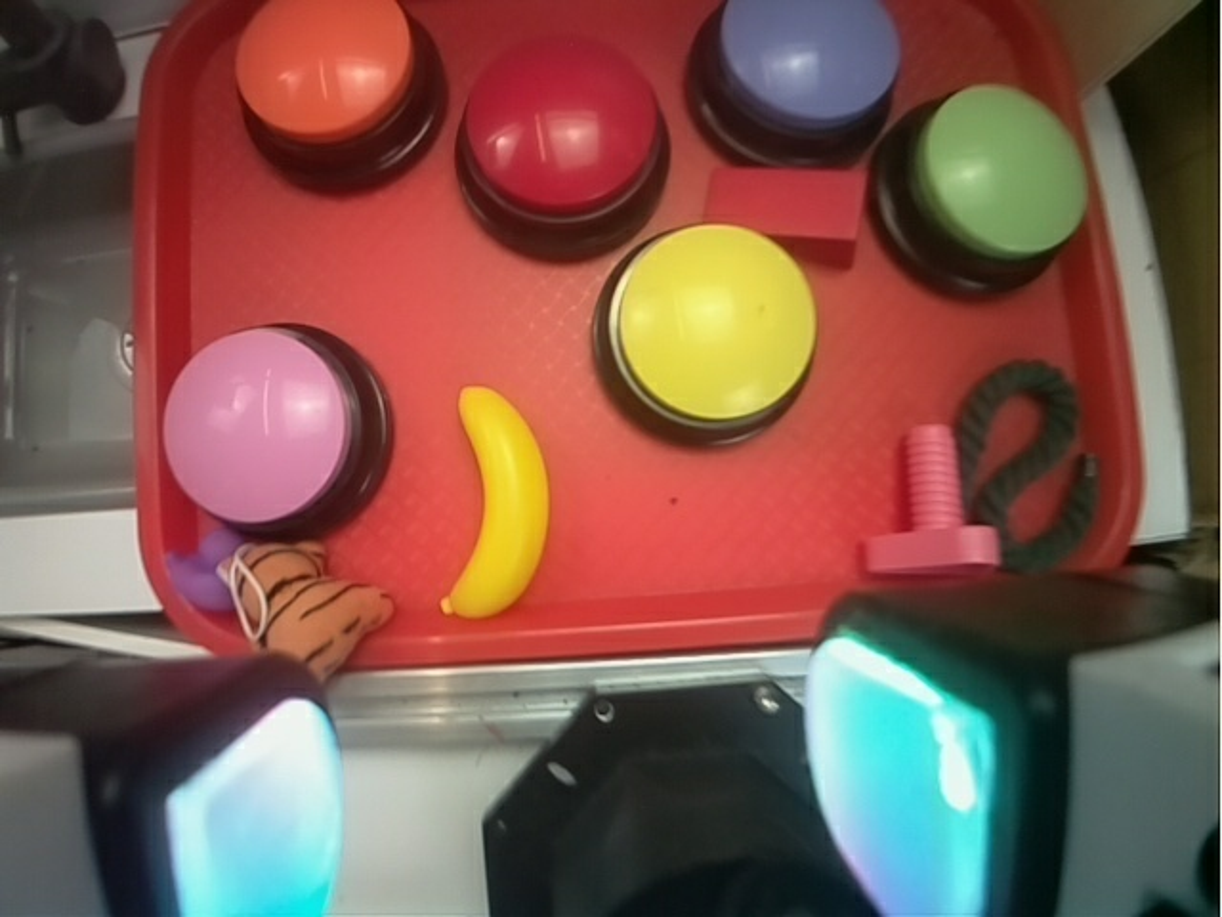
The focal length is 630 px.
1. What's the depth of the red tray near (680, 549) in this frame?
About 25.2 centimetres.
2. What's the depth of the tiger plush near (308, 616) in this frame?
About 21.7 centimetres.
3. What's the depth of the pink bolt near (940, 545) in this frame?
About 22.6 centimetres.
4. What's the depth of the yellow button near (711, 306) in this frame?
About 22.2 centimetres.
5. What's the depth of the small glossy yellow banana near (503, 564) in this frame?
About 23.4 centimetres.
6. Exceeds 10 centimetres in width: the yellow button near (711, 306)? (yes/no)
no
